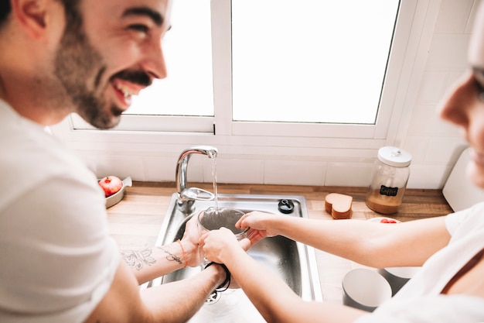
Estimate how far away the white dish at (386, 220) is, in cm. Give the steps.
Edge pixels: (367, 219), (400, 222)
Actual size ≈ 10.4 cm
Apparent size = √((400 − 367)² + (222 − 219)²) = 33 px
Focal length ≈ 310 px
Depth = focal length × actual size / apparent size = 310 × 10.4 / 33 = 97.7 cm
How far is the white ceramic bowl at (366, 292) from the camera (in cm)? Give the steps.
Edge pixels: (342, 289), (391, 289)
Actual size ≈ 12.3 cm
Apparent size = 391 − 342 = 49 px
Depth = focal length × actual size / apparent size = 310 × 12.3 / 49 = 77.8 cm
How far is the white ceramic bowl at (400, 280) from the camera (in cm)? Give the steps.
Edge pixels: (378, 270), (418, 270)
Actual size ≈ 10.7 cm
Apparent size = 418 − 378 = 40 px
Depth = focal length × actual size / apparent size = 310 × 10.7 / 40 = 82.9 cm
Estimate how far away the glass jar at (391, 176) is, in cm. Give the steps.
Edge pixels: (397, 147), (381, 214)
Actual size ≈ 24.9 cm
Apparent size = √((397 − 381)² + (214 − 147)²) = 69 px
Depth = focal length × actual size / apparent size = 310 × 24.9 / 69 = 111.9 cm
